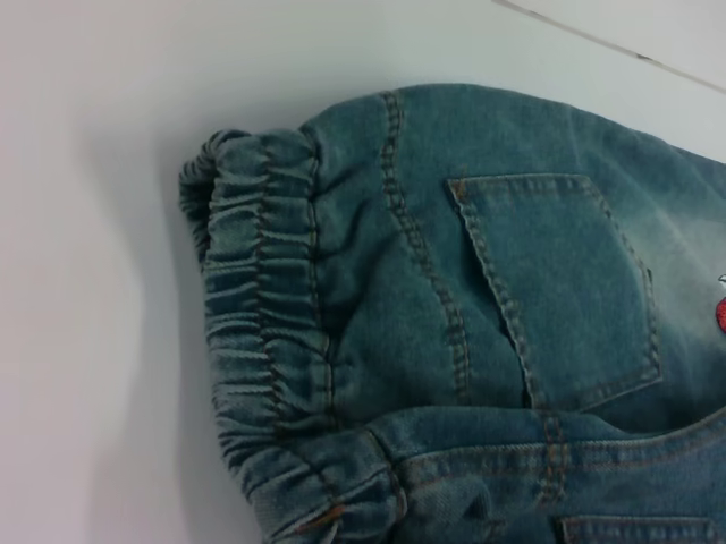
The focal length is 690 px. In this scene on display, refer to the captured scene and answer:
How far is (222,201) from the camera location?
0.233 meters

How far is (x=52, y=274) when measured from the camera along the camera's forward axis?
21.5 centimetres

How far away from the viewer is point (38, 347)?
0.205 m

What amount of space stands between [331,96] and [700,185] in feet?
0.895

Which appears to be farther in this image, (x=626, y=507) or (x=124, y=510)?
(x=626, y=507)

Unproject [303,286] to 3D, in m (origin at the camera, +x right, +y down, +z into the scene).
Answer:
(-0.019, 0.004, 0.246)

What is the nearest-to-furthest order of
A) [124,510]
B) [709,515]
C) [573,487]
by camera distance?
[124,510] < [573,487] < [709,515]

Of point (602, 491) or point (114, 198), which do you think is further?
point (602, 491)

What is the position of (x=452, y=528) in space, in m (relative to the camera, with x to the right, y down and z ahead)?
(0.033, 0.088, 0.241)

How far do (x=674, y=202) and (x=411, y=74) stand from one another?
0.200 meters

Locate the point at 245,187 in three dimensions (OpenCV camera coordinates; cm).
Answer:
(-3.8, -3.0, 23.7)

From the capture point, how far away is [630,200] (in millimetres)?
403

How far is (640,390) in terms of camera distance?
0.350 meters

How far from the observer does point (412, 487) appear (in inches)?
9.24

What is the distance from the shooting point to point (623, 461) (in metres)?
0.281

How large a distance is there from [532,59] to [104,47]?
0.828 feet

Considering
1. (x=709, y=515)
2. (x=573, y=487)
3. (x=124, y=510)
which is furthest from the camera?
(x=709, y=515)

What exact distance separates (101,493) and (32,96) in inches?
5.11

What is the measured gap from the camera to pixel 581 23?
45.4cm

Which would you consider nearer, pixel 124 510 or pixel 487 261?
pixel 124 510

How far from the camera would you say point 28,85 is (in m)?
0.231

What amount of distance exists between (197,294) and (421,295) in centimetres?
8.7

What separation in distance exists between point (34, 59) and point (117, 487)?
0.144 metres
